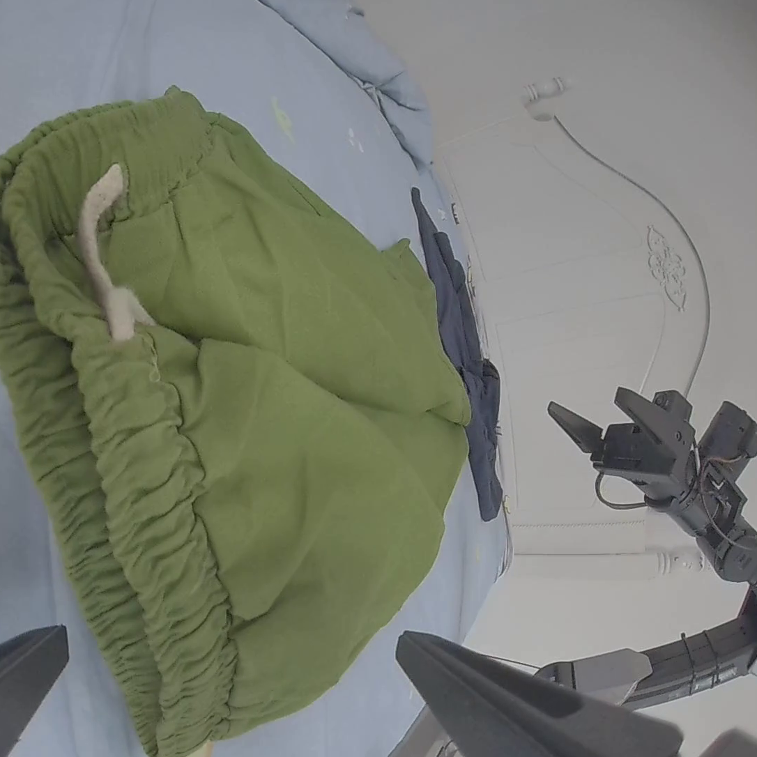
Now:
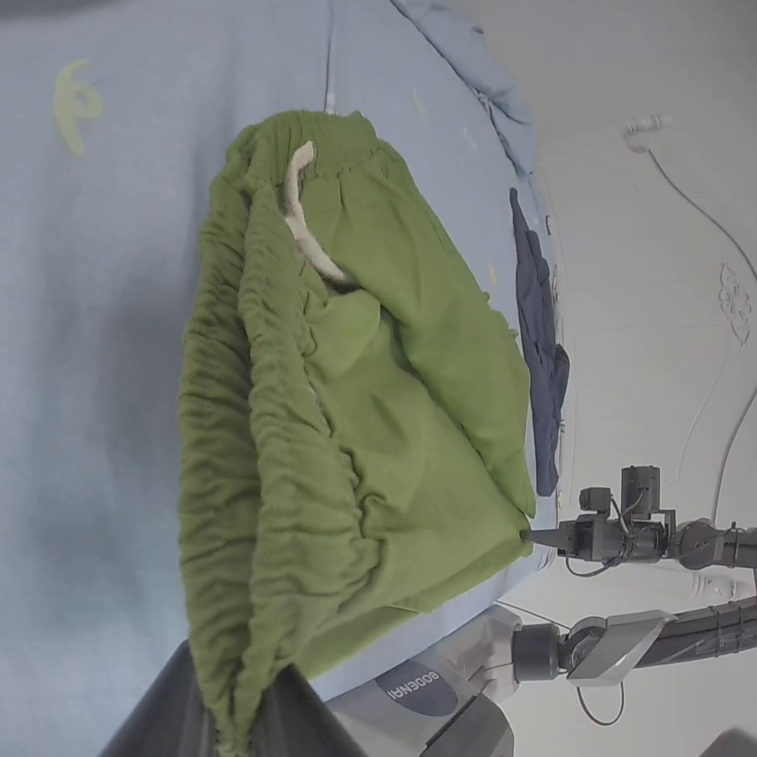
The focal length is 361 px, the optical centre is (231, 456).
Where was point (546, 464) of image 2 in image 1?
[487, 485]
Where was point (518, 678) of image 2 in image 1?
hidden
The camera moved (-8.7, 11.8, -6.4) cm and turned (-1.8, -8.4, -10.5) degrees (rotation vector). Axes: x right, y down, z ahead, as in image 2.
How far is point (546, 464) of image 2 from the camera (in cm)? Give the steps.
Match in image 1: (487, 485)
Lens distortion: too large to triangulate
Estimated depth ≈ 55.7 cm
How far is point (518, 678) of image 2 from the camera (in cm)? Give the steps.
Match in image 1: hidden, so can't triangulate
Estimated depth ≈ 37.1 cm
